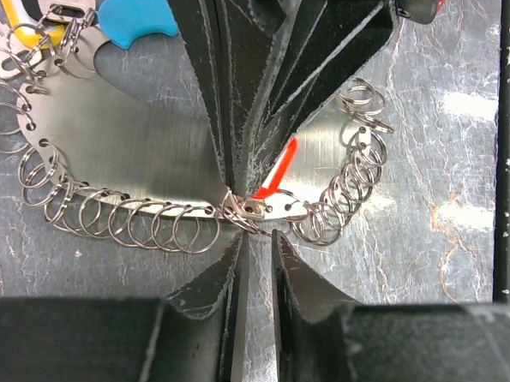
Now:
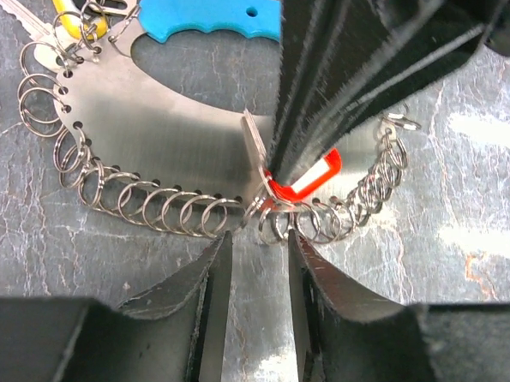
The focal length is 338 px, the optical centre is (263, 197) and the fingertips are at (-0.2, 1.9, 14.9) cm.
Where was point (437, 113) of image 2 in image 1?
[395, 64]
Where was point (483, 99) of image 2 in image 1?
[442, 49]
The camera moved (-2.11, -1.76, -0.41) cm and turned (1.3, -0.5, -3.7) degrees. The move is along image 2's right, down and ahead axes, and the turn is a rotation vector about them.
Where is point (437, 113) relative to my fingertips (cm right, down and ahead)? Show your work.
In image 1: (395, 64)
Lens distortion: small
Without the rotation = (395, 64) rotated by (-1.3, 0.5, 3.7) degrees = (405, 81)
Disparity in x = 405 - 437 = -32 px
Pixels from centre = 405 - 263 = 142 px
Depth = (focal length · move right - pixels from centre · move ahead) / disparity = (338 · (-2.11) - 142 · (-0.41)) / (-32) = (-713.18 - (-58.22)) / (-32) = -654.96 / (-32) = 20.5 cm
Right of the camera ≈ 10.7 cm
Down from the camera ≈ -5.2 cm
From the fingertips = (right, down, depth) - fingertips = (10.7, -5.2, 20.5) - (-0.2, 1.9, 14.9) = (10.9, -7.1, 5.6) cm
Between the fingers? no
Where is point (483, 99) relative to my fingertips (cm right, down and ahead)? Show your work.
In image 1: (442, 49)
Lens distortion: small
Without the rotation = (442, 49) rotated by (-1.3, 0.5, 3.7) degrees = (453, 69)
Disparity in x = 453 - 483 = -30 px
Pixels from centre = 453 - 263 = 190 px
Depth = (focal length · move right - pixels from centre · move ahead) / disparity = (338 · (-2.11) - 190 · (-0.41)) / (-30) = (-713.18 - (-77.9)) / (-30) = -635.28 / (-30) = 21.2 cm
Right of the camera ≈ 14.0 cm
Down from the camera ≈ -6.2 cm
From the fingertips = (right, down, depth) - fingertips = (14.0, -6.2, 21.2) - (-0.2, 1.9, 14.9) = (14.2, -8.1, 6.3) cm
Between the fingers? no
